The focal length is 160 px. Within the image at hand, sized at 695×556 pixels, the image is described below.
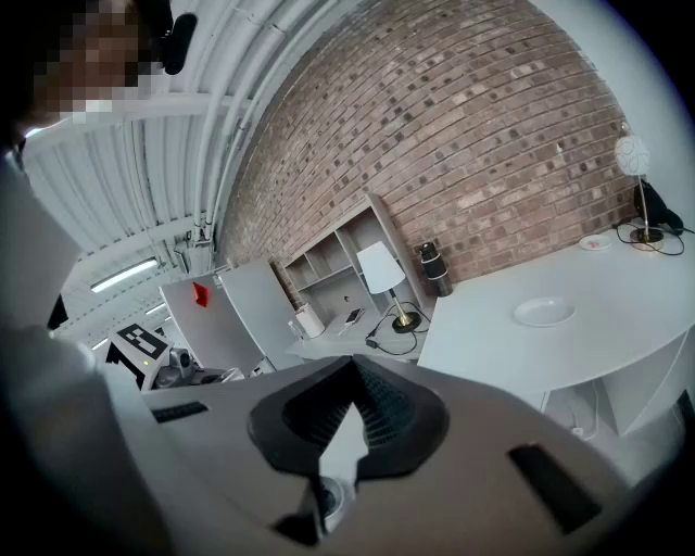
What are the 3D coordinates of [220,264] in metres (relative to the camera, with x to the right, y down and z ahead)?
(-2.869, -0.229, 3.030)

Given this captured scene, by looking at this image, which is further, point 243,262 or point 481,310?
point 243,262

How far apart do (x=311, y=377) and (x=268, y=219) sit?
162.0cm

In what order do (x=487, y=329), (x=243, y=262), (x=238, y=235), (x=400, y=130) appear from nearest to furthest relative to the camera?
1. (x=487, y=329)
2. (x=400, y=130)
3. (x=238, y=235)
4. (x=243, y=262)

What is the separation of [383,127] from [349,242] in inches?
24.33

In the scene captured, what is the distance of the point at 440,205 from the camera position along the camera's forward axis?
65.7 cm

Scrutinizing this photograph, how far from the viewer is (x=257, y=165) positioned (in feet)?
3.93

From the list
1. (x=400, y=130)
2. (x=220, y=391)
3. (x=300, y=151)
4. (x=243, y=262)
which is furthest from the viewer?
(x=243, y=262)

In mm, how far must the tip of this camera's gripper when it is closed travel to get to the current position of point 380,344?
606

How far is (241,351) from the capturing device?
3.834ft

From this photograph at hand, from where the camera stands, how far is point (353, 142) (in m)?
0.73

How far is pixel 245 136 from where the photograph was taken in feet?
3.68

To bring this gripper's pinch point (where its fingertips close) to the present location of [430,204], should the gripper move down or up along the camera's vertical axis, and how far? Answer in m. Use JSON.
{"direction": "up", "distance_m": 0.374}

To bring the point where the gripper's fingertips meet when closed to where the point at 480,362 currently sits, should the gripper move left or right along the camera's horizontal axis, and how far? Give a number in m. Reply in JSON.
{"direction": "right", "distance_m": 0.316}

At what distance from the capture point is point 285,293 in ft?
5.19

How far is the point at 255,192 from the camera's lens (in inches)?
53.49

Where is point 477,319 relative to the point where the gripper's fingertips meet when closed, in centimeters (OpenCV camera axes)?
(40.8, 9.2, 34.2)

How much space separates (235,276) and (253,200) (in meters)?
0.77

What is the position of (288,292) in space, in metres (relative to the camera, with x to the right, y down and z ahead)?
(-0.671, 0.185, 1.645)

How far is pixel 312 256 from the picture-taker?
106.8cm

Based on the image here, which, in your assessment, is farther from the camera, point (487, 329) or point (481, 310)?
point (481, 310)

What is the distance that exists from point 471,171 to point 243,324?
71.20 inches

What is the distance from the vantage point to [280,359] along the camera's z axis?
1.36 metres

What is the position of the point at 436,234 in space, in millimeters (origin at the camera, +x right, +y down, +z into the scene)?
(392, -193, 718)

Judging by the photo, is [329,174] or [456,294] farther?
[329,174]

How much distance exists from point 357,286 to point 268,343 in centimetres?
99.7

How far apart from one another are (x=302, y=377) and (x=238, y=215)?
7.531 ft
